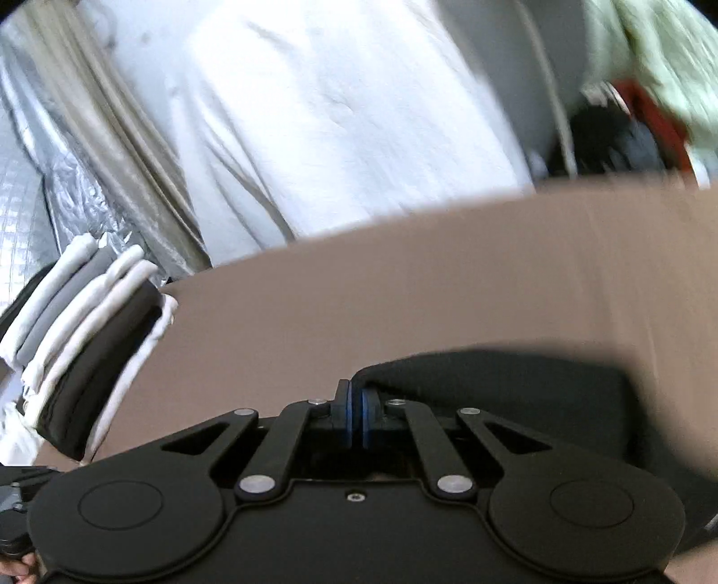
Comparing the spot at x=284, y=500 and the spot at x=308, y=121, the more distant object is the spot at x=308, y=121.
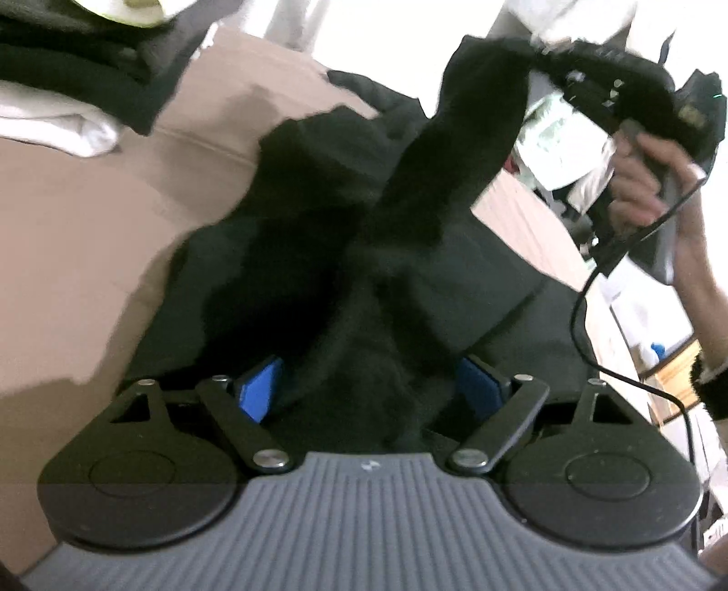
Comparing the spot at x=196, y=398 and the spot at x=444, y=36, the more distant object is the spot at x=444, y=36.
